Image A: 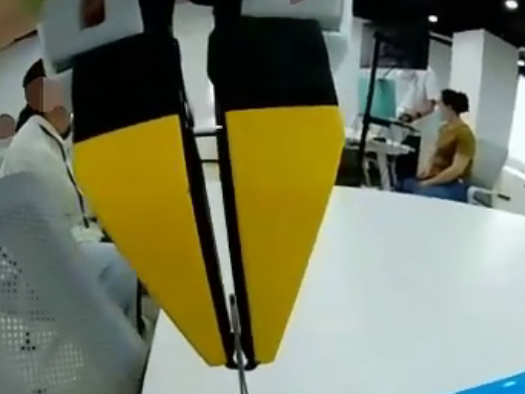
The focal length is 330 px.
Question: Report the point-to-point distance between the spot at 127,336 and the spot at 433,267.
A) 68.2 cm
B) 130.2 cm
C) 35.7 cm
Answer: C)

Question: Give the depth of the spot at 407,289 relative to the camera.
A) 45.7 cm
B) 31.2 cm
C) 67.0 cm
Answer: B)

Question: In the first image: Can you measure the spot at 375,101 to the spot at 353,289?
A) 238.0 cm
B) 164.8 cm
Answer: B)

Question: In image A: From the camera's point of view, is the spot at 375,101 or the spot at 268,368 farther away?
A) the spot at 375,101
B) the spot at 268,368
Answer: A)

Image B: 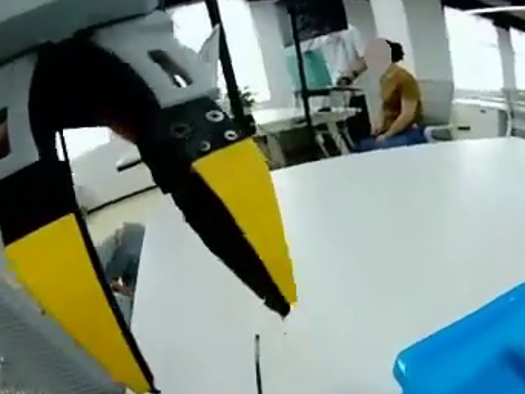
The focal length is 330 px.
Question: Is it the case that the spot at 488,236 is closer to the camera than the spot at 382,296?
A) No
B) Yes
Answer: A)

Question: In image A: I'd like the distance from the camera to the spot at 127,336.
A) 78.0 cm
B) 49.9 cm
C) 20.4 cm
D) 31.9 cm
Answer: C)

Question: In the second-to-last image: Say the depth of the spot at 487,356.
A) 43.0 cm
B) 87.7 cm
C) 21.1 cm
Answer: C)

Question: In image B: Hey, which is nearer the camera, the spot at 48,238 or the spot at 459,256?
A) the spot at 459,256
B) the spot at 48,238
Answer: B)

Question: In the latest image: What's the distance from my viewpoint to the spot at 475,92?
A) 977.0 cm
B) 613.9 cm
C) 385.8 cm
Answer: C)

